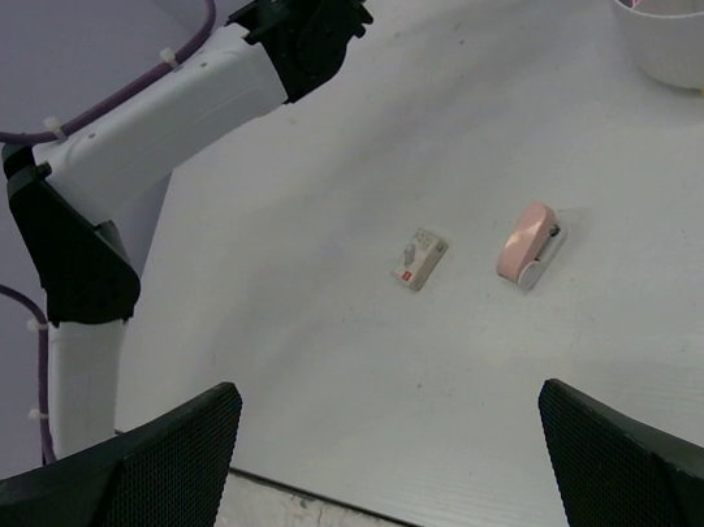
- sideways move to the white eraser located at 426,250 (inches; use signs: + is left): -1.2
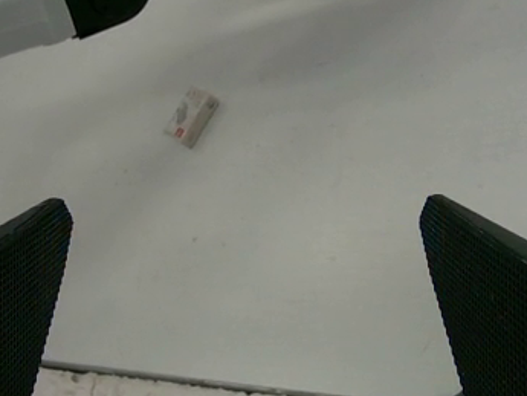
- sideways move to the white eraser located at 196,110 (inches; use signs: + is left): 2.0
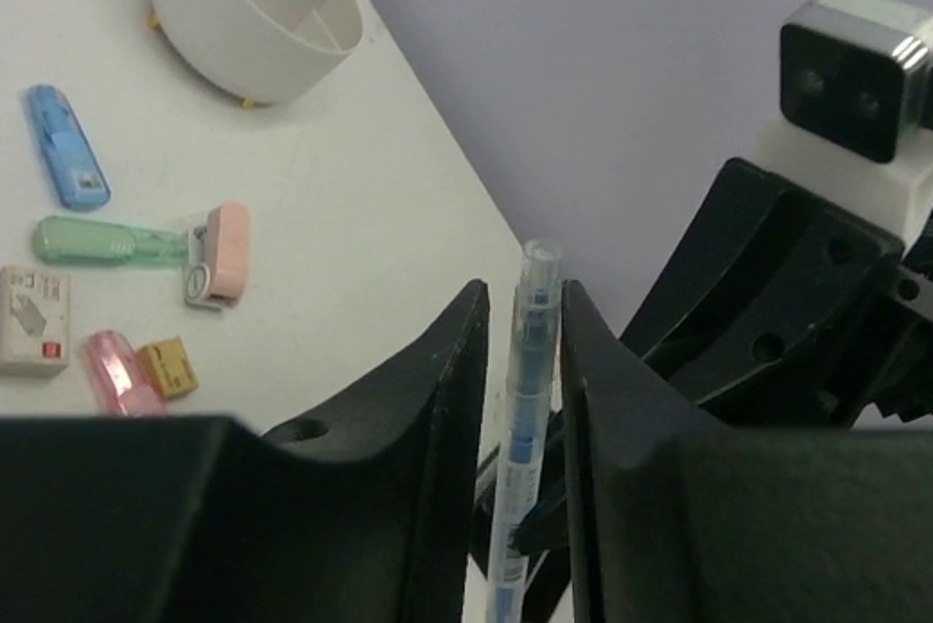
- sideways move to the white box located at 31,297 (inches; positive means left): 10.1
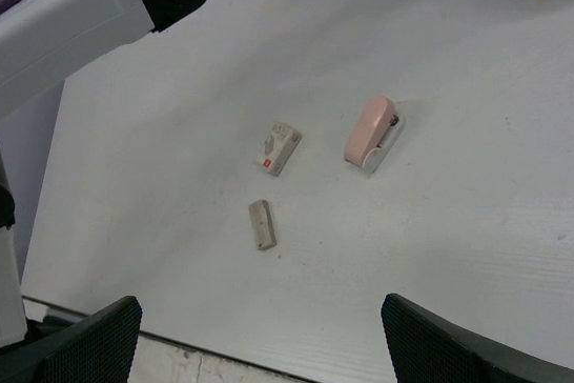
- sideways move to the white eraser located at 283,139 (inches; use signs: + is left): -0.8
